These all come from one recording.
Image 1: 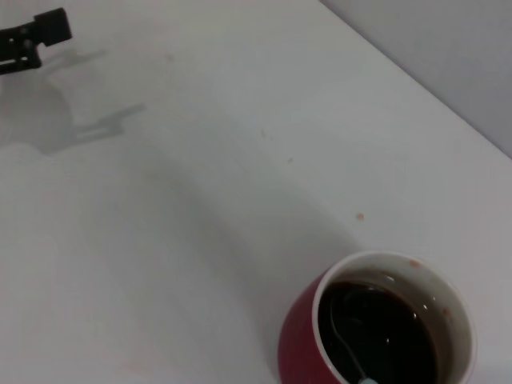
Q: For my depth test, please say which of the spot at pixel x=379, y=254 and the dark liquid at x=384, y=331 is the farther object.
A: The dark liquid at x=384, y=331.
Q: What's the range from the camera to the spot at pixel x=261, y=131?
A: 15 in.
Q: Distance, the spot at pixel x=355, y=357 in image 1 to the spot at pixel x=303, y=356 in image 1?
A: 2 in.
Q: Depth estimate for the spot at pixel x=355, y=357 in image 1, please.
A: 11 in.
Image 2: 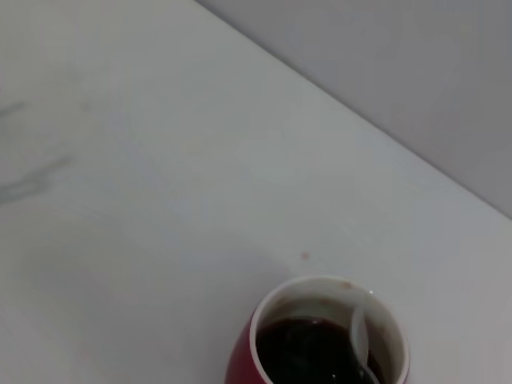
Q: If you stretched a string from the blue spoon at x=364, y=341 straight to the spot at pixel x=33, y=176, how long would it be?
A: 10 in.
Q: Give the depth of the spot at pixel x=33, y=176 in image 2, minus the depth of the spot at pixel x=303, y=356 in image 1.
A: 9 in.
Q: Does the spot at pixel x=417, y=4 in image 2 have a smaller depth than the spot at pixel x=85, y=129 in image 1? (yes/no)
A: No.
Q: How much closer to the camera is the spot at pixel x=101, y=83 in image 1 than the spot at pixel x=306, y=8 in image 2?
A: 5 in.
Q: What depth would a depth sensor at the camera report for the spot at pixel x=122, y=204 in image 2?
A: 18 in.
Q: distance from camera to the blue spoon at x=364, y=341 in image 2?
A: 14 in.
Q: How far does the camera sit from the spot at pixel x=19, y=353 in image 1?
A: 11 in.
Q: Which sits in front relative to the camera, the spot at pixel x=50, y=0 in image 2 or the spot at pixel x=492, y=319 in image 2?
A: The spot at pixel x=492, y=319 in image 2.
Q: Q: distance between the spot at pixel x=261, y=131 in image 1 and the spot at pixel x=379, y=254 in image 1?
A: 7 in.
